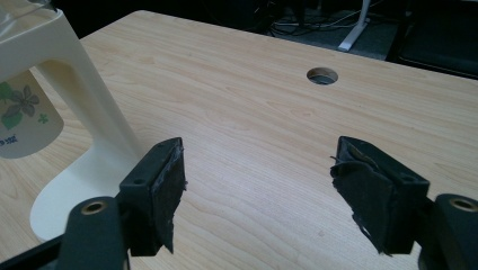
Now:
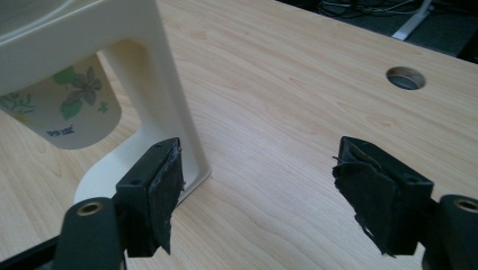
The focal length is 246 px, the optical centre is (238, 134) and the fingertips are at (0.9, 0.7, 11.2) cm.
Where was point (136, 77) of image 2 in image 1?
[72, 93]
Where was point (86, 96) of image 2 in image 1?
[25, 109]
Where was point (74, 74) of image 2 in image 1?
[11, 91]
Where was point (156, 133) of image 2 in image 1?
[106, 146]
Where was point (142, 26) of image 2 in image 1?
[64, 49]
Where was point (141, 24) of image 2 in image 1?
[63, 47]
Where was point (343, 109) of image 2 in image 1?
[271, 107]
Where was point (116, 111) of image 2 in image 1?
[57, 122]
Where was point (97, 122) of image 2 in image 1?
[39, 131]
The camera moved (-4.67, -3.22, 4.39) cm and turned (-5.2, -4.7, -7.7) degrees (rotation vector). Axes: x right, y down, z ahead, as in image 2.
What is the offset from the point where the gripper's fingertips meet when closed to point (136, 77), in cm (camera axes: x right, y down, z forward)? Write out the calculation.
Same point in image 1: (72, 93)
Lens distortion: small
With the camera's turn undone = (72, 93) rotated by (5.2, 4.7, 7.7) degrees = (105, 52)
Parallax in x = 105 − 136 = -31 px
Pixels from centre = 105 − 238 = -133 px
Depth = (focal length × move right − pixels from centre × move ahead) ÷ parallax = (246 × (-4.67) − (-133) × 4.39) ÷ (-31) = (-1148.82 − (-583.87)) ÷ (-31) = -564.95 ÷ (-31) = 18.2 cm
Right of the camera = (x − centre x) × depth ÷ focal length = (136 − 238) × 18.2 ÷ 246 = -7.5 cm
Down from the camera = (y − centre y) × depth ÷ focal length = (77 − 134) × 18.2 ÷ 246 = -4.2 cm
Offset = (right, down, depth) − fingertips = (-7.5, -4.2, 18.2) − (0.9, 0.7, 11.2) = (-8.4, -4.9, 7.0) cm
If I closed now, would that point be between the fingertips? no
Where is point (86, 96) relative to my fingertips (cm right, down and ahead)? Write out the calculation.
Same point in image 1: (25, 109)
Lens distortion: small
With the camera's turn undone = (25, 109) rotated by (5.2, 4.7, 7.7) degrees = (61, 63)
Parallax in y = 63 − 96 = -33 px
Pixels from centre = 63 − 134 = -71 px
Depth = (focal length × move down − pixels from centre × move ahead) ÷ parallax = (246 × (-3.22) − (-71) × 4.39) ÷ (-33) = (-792.12 − (-311.69)) ÷ (-33) = -480.43 ÷ (-33) = 14.6 cm
Right of the camera ≈ -9.2 cm
Down from the camera ≈ -2.3 cm
Offset = (right, down, depth) − fingertips = (-9.2, -2.3, 14.6) − (0.9, 0.7, 11.2) = (-10.1, -3.0, 3.4) cm
If I closed now, would that point be between the fingertips? no
